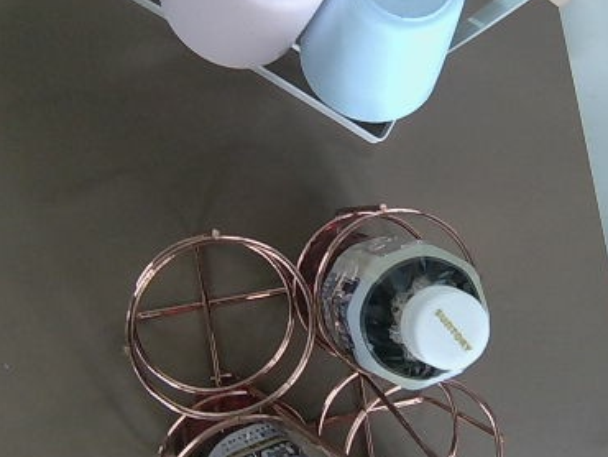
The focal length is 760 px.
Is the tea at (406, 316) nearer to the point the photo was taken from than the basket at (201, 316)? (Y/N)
Y

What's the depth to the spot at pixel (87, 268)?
46.4 centimeters

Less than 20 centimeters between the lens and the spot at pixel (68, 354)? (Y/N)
N

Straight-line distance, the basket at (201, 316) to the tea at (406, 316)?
21.6 centimeters

